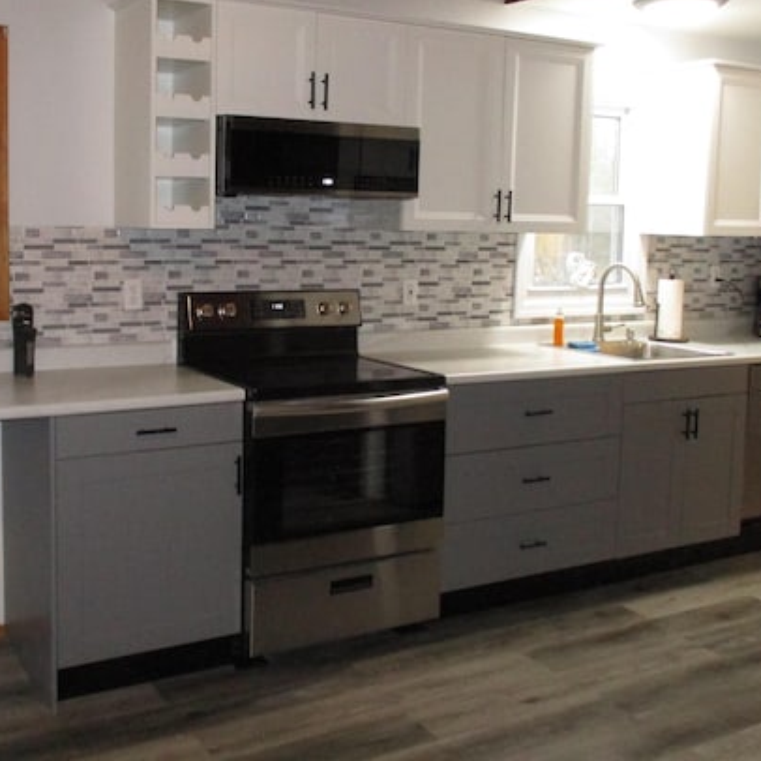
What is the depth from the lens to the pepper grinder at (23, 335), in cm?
322.1
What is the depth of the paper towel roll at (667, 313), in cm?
464.1
